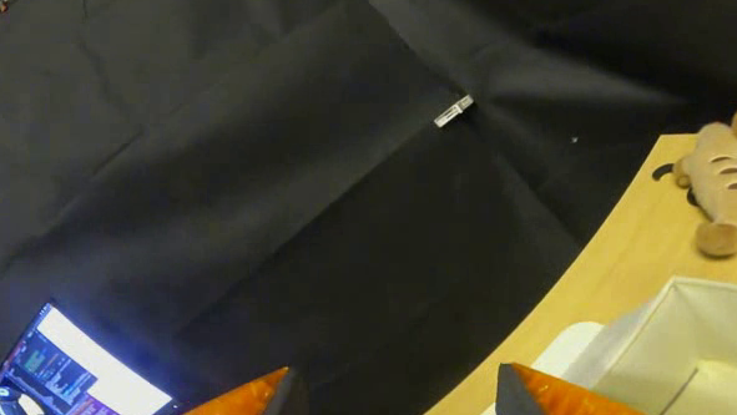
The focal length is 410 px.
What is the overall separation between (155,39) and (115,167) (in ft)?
1.193

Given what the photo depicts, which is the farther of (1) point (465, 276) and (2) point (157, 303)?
(1) point (465, 276)

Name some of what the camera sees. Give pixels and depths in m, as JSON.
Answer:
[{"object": "desk", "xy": [651, 243], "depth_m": 0.462}]

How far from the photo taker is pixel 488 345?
0.927m

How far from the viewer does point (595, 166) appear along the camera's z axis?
826 millimetres

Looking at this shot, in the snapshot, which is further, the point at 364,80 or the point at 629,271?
the point at 364,80

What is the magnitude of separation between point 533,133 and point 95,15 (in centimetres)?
117.1

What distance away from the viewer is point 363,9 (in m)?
0.897

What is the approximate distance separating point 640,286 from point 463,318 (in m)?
0.539

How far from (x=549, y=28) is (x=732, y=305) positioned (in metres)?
0.672

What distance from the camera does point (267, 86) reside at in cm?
84.1

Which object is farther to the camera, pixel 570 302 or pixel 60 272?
pixel 60 272

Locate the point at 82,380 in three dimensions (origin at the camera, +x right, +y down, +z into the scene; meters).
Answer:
(-0.653, 0.440, 0.671)

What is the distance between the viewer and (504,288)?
930mm

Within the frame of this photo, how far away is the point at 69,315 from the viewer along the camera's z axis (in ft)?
2.421

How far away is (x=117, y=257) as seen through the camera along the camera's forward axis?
77.3 cm

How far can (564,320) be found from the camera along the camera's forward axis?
0.480m

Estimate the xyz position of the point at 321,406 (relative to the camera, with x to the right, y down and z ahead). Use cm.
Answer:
(-12.1, 54.1, 86.1)
